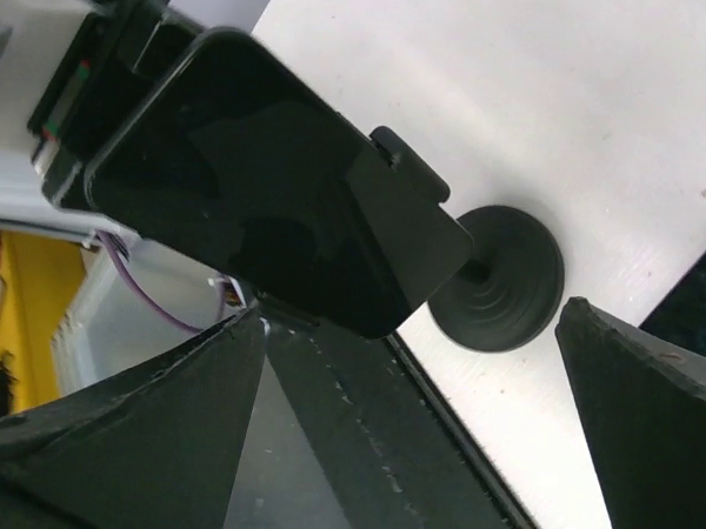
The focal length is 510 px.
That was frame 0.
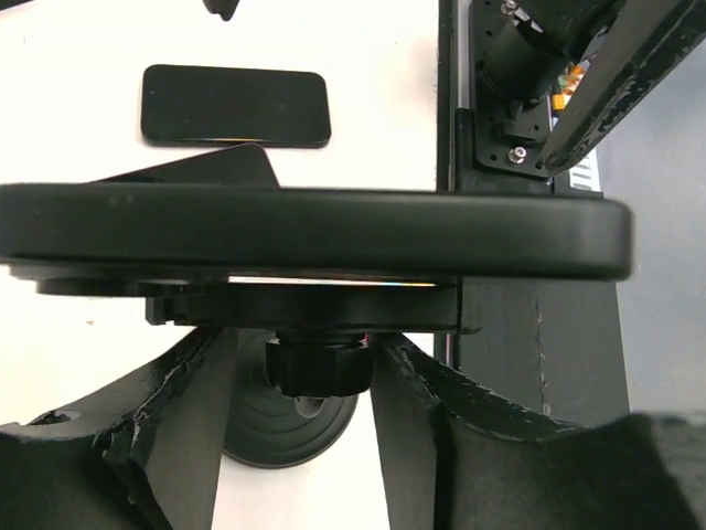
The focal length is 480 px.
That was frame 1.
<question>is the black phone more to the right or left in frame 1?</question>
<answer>left</answer>
